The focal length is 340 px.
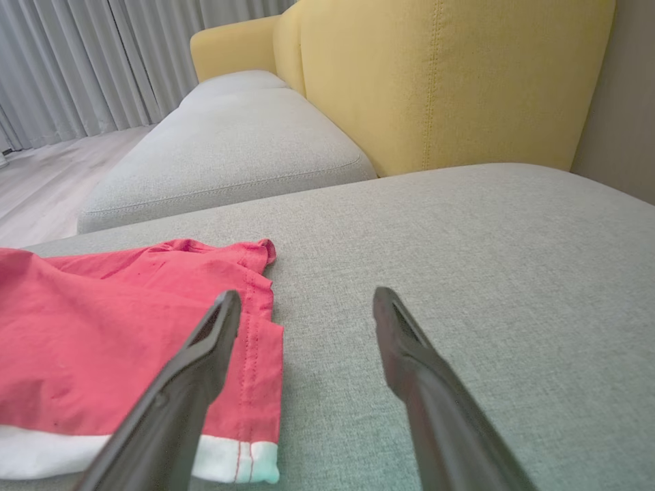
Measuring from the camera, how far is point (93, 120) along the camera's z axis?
3.11 m

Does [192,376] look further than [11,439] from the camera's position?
No

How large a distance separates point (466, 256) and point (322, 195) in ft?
0.62

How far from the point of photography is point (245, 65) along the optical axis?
2.54 metres

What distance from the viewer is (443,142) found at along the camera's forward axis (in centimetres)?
56.0

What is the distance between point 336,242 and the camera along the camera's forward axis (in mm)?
284

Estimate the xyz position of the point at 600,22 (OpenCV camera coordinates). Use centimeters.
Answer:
(38.5, -31.5, 50.6)

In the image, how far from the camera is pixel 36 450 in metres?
0.14

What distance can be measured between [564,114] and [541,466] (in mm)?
599

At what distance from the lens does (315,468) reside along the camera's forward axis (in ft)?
0.45

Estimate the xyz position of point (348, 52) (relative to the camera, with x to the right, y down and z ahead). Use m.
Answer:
(0.047, -0.437, 0.799)

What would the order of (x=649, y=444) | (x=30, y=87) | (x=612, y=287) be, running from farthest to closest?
(x=30, y=87) > (x=612, y=287) > (x=649, y=444)

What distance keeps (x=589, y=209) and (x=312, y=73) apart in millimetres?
1155

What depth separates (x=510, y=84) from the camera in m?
0.52

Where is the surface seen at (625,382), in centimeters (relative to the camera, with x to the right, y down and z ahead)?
(14.5, 6.7, 16.4)

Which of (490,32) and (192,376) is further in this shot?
(490,32)

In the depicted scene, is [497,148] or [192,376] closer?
[192,376]

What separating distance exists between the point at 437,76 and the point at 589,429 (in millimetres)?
492

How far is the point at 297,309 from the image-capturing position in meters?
0.21

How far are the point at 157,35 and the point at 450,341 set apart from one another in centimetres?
370.5

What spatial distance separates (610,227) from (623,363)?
15.8cm

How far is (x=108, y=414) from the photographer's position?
136mm

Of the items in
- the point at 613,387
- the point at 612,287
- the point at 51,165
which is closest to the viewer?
the point at 613,387
